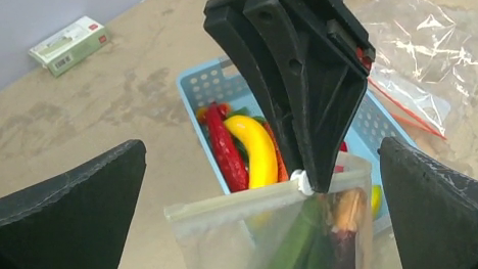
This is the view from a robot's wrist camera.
**Is the blue basket at (212,81) on the left or right of the gripper as seen in the photo?**
left

